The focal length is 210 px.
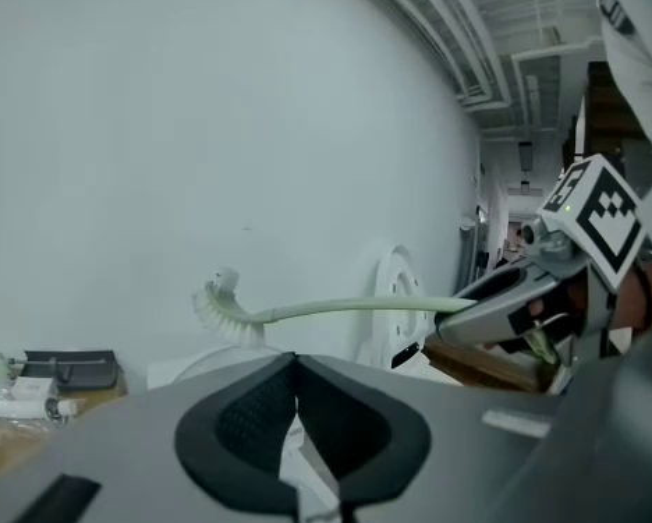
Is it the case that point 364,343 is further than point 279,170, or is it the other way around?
point 364,343

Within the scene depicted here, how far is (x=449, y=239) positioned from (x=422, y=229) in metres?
0.589

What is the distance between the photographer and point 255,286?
0.654 meters

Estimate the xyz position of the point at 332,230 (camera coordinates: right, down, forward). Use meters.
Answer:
(0.026, -0.121, 0.830)

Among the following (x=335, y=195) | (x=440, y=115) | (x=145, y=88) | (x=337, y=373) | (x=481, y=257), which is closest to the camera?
(x=337, y=373)

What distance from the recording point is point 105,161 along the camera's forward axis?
0.311 m

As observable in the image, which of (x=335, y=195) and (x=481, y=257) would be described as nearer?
(x=335, y=195)

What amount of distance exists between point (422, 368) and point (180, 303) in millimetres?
1190

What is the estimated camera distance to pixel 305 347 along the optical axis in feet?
2.793

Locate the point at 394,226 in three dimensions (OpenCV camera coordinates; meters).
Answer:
(0.374, -0.184, 1.123)

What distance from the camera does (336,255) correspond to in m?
0.869

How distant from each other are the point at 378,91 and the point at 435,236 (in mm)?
1054

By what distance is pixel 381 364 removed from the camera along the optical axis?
0.897 m

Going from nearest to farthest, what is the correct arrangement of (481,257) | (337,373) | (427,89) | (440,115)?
(337,373) → (427,89) → (440,115) → (481,257)

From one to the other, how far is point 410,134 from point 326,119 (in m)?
0.671

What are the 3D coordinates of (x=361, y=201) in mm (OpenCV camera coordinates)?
(161, -263, 916)

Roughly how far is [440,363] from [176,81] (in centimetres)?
228.6

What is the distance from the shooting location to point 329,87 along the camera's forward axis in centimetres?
70.5

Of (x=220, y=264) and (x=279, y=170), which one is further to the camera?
(x=279, y=170)

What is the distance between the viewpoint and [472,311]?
0.518ft

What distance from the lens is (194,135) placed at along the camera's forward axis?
17.64 inches

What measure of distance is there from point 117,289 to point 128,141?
1.288ft

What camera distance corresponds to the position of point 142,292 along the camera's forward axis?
431 millimetres
